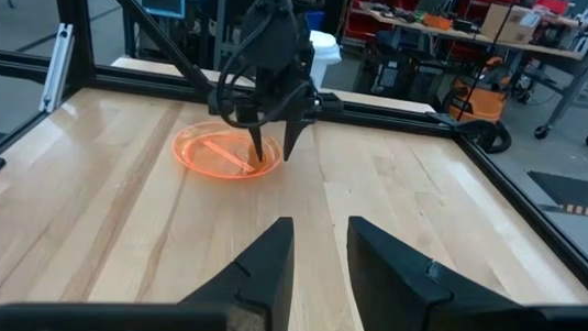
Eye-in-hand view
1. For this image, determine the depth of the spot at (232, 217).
Approximately 0.410 m
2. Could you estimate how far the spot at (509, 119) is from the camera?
Approximately 3.504 m
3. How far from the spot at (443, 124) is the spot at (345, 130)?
Approximately 0.223 m
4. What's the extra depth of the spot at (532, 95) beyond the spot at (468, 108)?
Approximately 0.993 m
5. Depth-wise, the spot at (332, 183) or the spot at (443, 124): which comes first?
The spot at (332, 183)
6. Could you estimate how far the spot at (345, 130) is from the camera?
Approximately 0.664 m
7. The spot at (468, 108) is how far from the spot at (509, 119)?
Approximately 0.977 m
